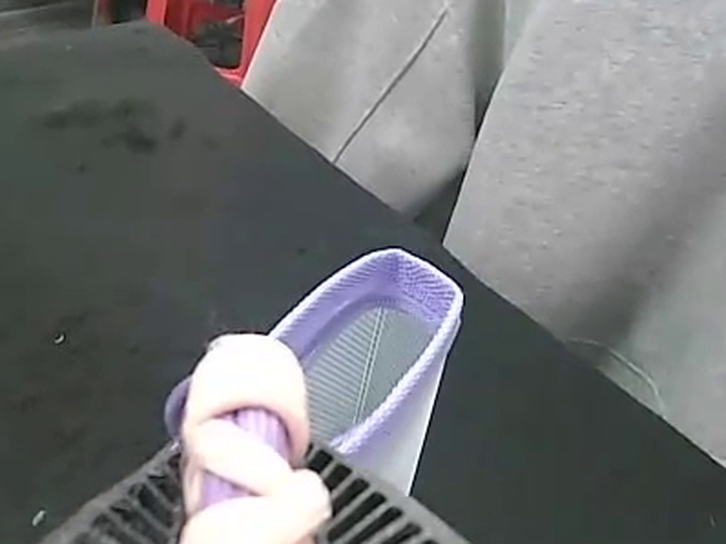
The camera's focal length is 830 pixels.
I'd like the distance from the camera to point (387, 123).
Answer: 24.7 in
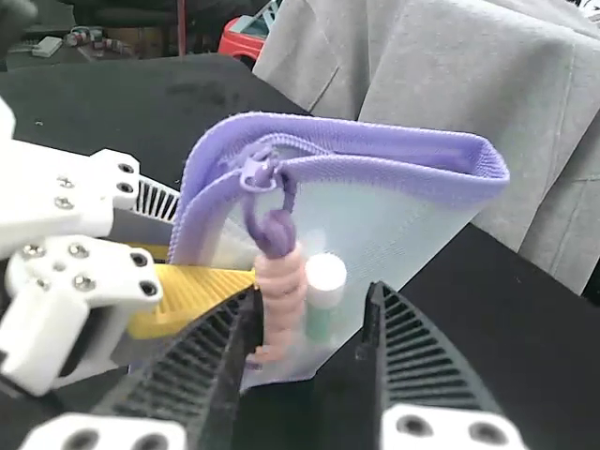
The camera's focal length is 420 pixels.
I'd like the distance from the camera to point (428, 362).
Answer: 3.8 in
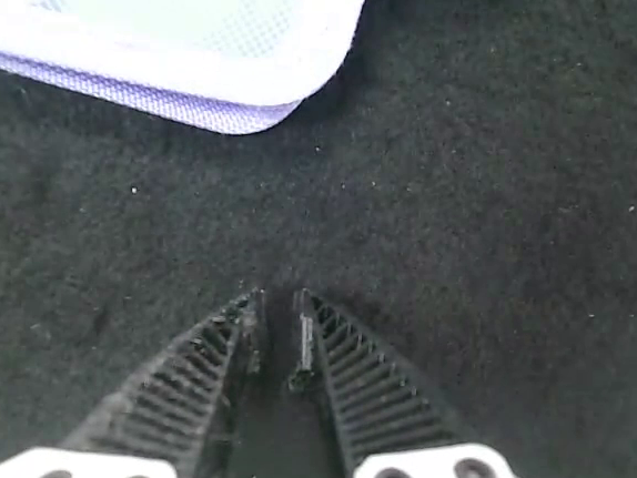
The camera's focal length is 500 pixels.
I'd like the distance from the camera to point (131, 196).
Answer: 5.8 in
